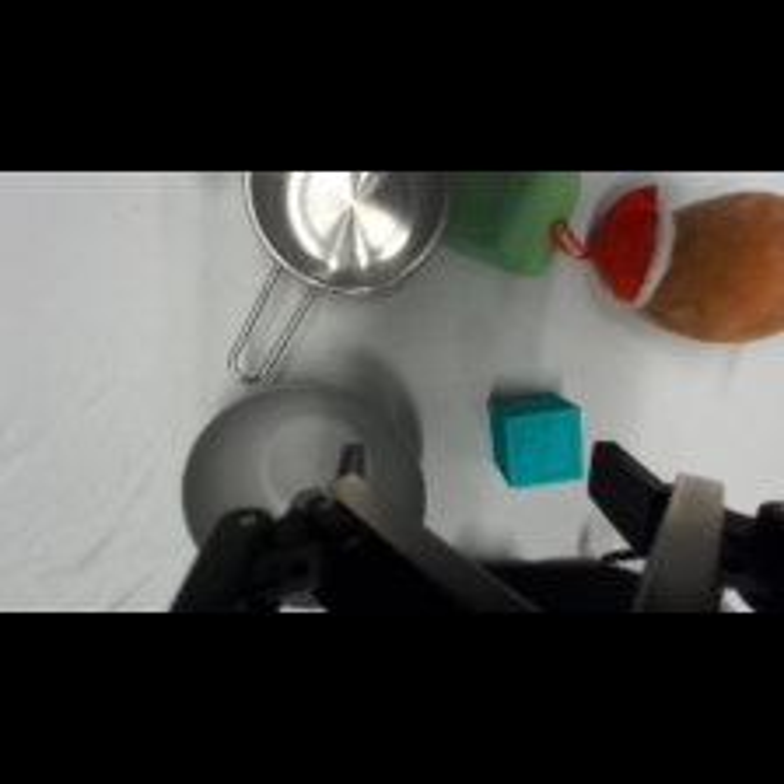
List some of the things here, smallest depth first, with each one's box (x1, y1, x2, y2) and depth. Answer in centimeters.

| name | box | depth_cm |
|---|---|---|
| brown plush toy | [578, 186, 784, 343] | 26.2 |
| green block | [444, 172, 581, 276] | 31.4 |
| teal cube | [490, 396, 584, 490] | 31.5 |
| stainless steel pan | [228, 172, 448, 385] | 31.8 |
| gray bowl | [182, 388, 427, 546] | 35.3 |

